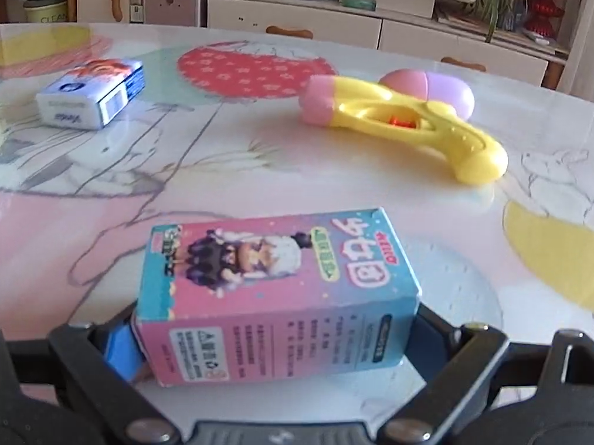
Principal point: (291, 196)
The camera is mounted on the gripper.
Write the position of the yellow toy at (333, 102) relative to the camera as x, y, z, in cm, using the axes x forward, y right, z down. (24.9, 3.1, -5.7)
